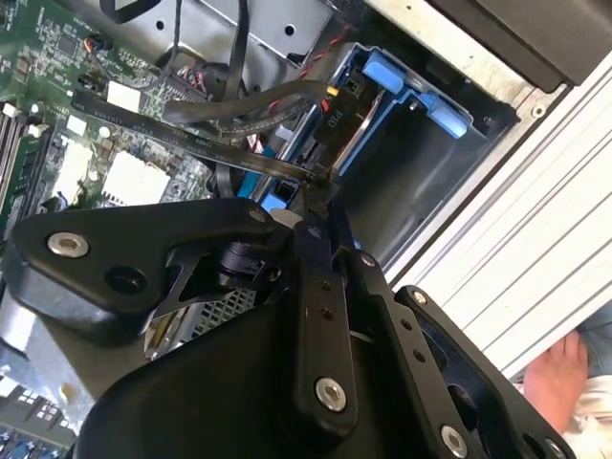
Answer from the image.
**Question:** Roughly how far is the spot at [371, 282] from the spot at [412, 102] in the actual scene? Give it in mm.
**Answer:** 110 millimeters

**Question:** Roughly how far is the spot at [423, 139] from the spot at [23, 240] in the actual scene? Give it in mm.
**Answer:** 206 millimeters

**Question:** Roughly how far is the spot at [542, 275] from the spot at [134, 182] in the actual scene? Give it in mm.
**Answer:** 390 millimeters

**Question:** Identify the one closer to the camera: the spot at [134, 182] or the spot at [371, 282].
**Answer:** The spot at [371, 282]

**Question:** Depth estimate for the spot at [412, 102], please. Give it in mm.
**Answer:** 182 millimeters

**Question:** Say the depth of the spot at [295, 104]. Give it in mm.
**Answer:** 173 millimeters

